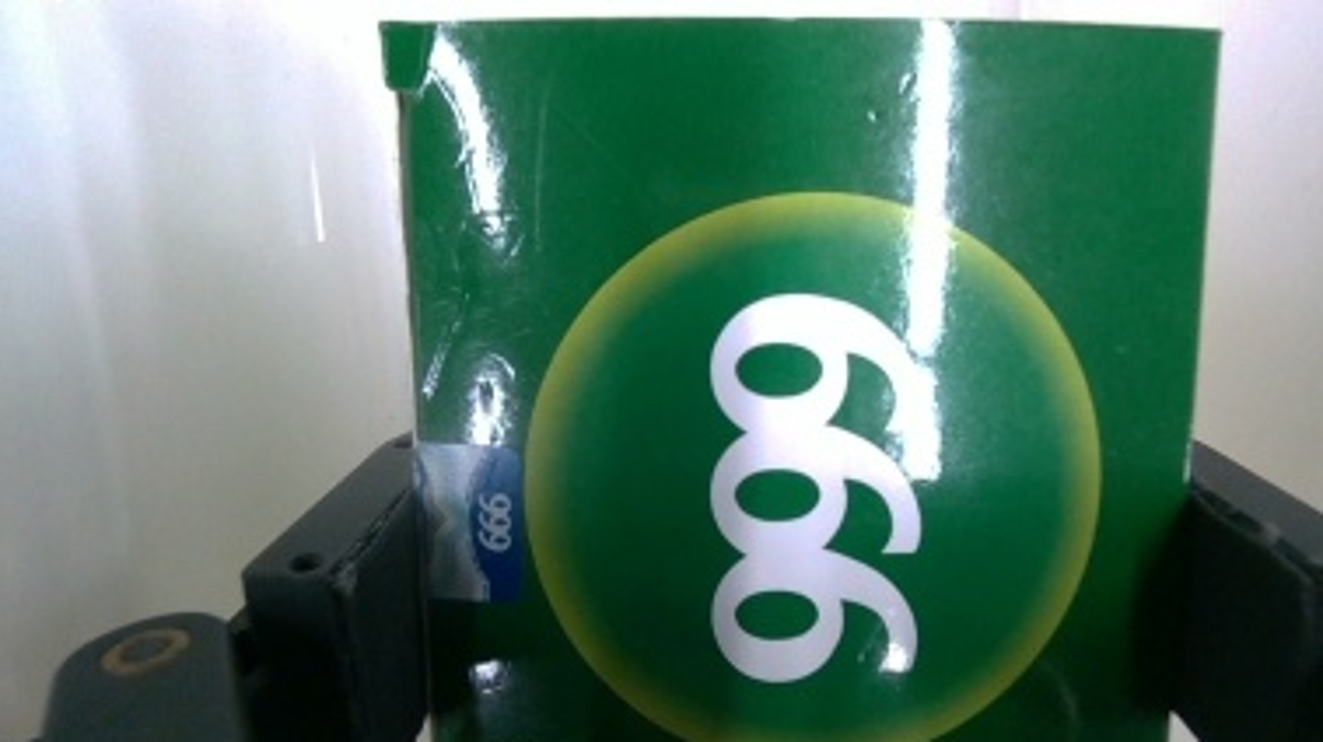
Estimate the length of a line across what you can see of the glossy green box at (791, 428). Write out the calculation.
Physical size ≈ 7.4 cm
Edges: (419, 427), (1189, 431)
Apparent size = √((1189 − 419)² + (431 − 427)²) = 770 px
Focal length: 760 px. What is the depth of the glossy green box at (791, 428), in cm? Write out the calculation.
Distance from the camera = focal length × physical size / apparent size = 760 × 7.4 / 770 = 7.3 cm
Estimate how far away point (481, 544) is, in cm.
7.3
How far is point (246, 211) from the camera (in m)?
0.172
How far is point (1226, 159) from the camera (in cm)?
19.9
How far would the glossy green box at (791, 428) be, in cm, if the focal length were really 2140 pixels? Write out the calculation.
Distance from the camera = focal length × physical size / apparent size = 2140 × 7.4 / 770 = 20.6 cm
